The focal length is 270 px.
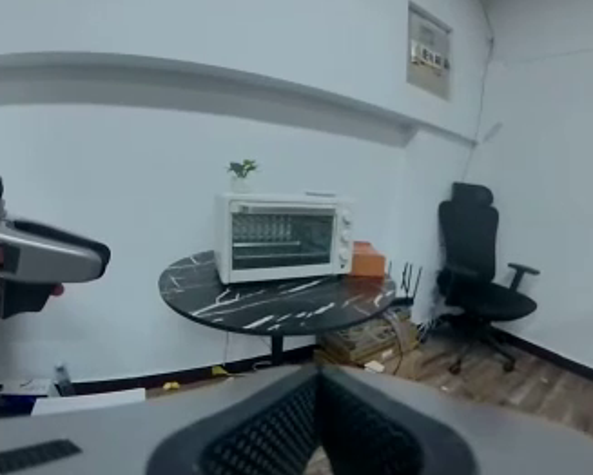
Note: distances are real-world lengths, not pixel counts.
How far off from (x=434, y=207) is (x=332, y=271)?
3.899 ft

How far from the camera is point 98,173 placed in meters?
0.988

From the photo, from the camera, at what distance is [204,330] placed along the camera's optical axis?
1.294 metres

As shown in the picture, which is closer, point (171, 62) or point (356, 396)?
point (356, 396)

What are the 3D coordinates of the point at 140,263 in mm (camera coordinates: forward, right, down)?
(1122, -678, 115)

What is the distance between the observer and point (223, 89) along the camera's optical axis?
1.127 metres

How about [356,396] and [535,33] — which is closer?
[356,396]

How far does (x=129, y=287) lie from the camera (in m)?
1.119

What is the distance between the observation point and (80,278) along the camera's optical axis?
19.2 cm

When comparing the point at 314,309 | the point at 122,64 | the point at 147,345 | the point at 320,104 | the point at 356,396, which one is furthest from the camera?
the point at 320,104

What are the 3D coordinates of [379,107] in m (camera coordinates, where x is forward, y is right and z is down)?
(1.324, 0.434, -0.694)

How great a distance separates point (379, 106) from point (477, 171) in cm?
105.6

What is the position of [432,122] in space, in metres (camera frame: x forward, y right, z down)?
(1.474, 0.826, -0.713)

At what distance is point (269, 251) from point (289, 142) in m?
0.705

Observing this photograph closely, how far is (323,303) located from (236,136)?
2.835ft

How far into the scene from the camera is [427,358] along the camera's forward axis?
1555 millimetres

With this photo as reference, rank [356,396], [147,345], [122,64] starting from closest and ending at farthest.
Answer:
[356,396] → [122,64] → [147,345]

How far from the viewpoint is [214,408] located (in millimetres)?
74

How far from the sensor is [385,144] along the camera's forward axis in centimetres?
153.3

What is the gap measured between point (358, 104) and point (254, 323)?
120.9cm

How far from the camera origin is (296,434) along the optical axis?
89mm

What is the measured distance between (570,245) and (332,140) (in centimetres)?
162.5

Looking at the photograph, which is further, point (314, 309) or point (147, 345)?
point (147, 345)
